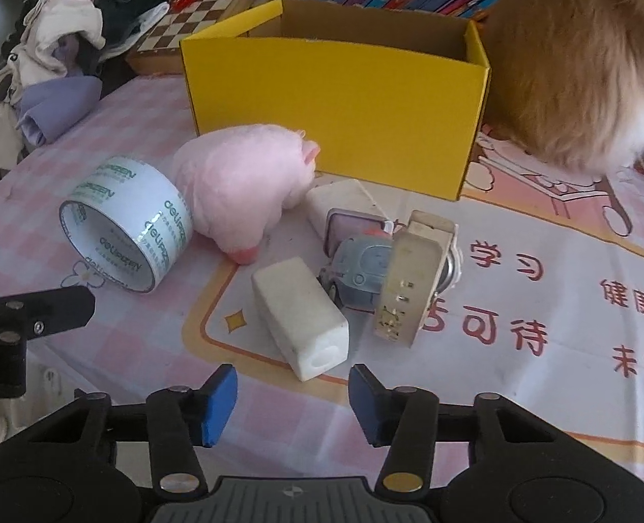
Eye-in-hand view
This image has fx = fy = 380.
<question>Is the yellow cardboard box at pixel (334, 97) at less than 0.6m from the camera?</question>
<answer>Yes</answer>
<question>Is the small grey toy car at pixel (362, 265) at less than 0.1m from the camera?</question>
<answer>No</answer>
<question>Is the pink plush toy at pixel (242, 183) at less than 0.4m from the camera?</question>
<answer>Yes</answer>
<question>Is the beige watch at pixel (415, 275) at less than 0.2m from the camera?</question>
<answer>Yes</answer>
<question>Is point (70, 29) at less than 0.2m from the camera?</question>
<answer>No</answer>
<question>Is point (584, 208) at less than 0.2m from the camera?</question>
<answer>No</answer>
